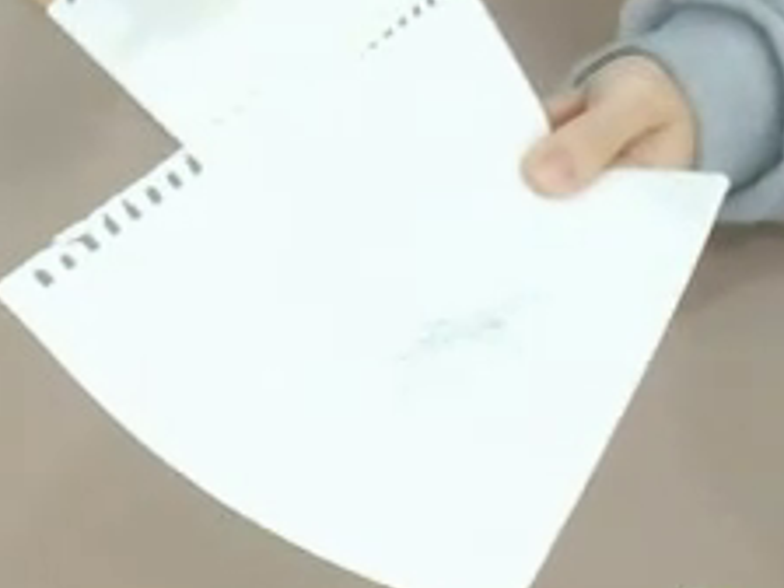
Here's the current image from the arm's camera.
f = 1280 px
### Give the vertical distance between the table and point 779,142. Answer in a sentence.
It's 8.2 cm up.

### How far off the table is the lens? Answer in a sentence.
It's 53.4 cm up.

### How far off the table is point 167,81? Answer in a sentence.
Its height is 0.0 cm.

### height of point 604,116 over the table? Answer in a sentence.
Its height is 13.7 cm.

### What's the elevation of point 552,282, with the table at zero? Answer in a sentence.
Its height is 15.9 cm.

